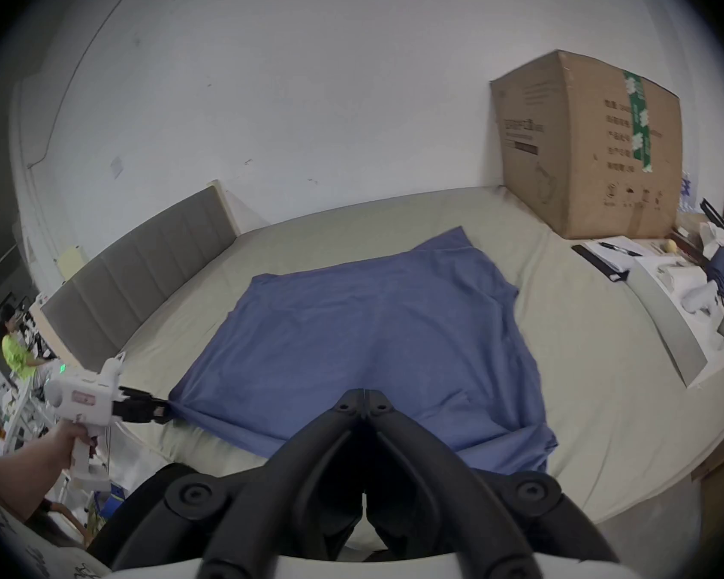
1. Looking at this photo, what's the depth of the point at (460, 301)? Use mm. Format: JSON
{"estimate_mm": 417}
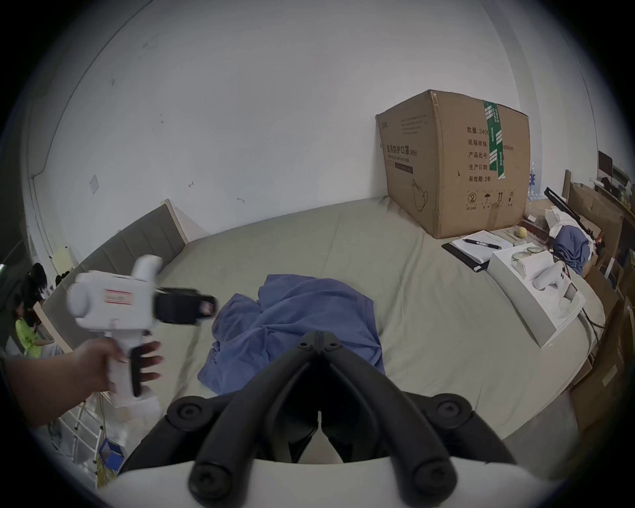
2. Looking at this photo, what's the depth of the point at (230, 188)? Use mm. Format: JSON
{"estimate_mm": 1080}
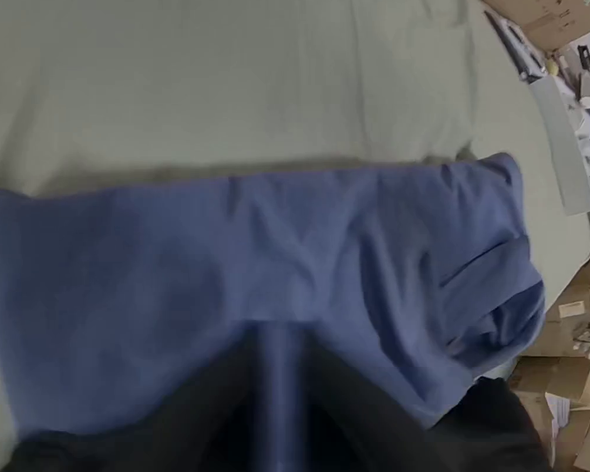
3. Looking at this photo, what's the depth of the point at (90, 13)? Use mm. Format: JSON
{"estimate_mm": 143}
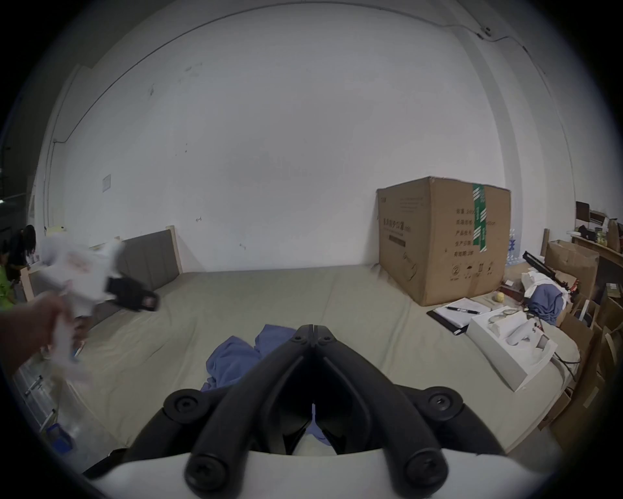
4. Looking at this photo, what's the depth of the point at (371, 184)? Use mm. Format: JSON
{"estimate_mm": 1113}
